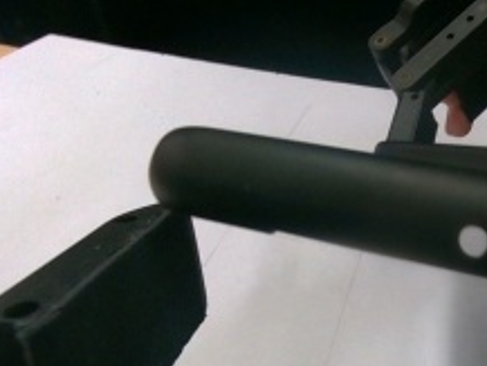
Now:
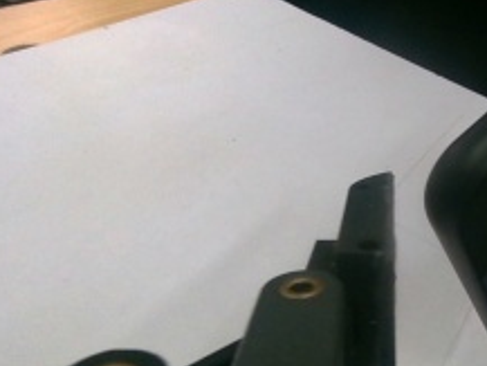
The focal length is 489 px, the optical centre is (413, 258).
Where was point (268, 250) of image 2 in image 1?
hidden
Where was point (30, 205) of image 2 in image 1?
out of view
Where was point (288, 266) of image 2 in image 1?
hidden
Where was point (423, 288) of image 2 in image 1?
[294, 287]
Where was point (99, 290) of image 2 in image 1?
out of view
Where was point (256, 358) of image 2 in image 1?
on the gripper
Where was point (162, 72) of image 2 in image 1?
out of view
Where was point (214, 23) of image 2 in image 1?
[15, 84]
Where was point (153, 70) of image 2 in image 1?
out of view
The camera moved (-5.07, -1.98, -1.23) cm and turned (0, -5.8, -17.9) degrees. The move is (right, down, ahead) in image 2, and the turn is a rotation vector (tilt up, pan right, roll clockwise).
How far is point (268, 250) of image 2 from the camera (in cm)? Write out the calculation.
Same point in image 1: hidden, so can't triangulate
Estimated depth ≈ 30.3 cm
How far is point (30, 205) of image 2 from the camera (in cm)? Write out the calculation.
Same point in image 1: out of view, so can't triangulate
Estimated depth ≈ 27.8 cm
